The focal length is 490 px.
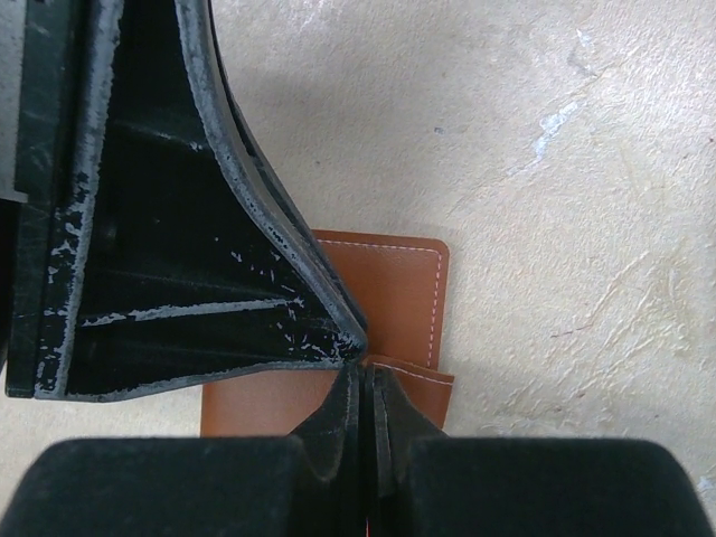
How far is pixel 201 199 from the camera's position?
0.10m

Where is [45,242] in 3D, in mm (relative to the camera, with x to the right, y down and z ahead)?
(-51, -4, 81)

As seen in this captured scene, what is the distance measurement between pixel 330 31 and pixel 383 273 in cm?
8.3

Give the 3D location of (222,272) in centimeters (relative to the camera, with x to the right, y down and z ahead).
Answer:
(-3.1, 0.1, 11.3)

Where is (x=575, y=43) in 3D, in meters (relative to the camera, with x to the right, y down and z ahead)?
(0.069, -0.071, 0.151)

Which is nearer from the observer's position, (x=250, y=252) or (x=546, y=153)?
(x=250, y=252)

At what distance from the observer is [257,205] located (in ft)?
0.32

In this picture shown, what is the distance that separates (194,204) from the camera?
0.10 meters

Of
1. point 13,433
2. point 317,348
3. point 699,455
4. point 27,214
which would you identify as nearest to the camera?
point 27,214

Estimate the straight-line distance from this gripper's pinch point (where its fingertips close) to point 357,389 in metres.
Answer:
0.03

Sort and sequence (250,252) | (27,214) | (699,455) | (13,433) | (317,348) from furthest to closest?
1. (13,433)
2. (699,455)
3. (317,348)
4. (250,252)
5. (27,214)

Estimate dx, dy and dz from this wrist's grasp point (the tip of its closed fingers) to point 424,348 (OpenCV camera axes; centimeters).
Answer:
(1.9, -0.1, 1.6)

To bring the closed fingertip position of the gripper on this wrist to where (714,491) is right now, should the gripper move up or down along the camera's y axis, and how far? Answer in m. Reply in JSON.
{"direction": "down", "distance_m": 0.048}

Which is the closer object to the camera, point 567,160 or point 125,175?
point 125,175

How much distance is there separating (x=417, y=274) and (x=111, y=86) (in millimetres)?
111

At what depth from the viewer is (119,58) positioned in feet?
0.23

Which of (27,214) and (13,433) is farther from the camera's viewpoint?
(13,433)

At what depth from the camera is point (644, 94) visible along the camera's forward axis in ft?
0.49

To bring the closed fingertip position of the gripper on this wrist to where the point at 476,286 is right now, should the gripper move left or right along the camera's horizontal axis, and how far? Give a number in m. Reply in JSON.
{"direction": "right", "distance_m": 0.037}

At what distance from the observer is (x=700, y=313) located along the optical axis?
6.04 inches

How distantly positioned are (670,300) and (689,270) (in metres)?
0.01

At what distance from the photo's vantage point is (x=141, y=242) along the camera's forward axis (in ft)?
0.33

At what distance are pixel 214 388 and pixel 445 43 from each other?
14.7 centimetres

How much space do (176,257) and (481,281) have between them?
0.329 ft

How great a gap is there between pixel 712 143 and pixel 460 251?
0.279ft

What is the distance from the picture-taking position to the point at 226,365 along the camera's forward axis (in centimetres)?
12.6

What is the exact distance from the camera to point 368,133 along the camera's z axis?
0.542ft
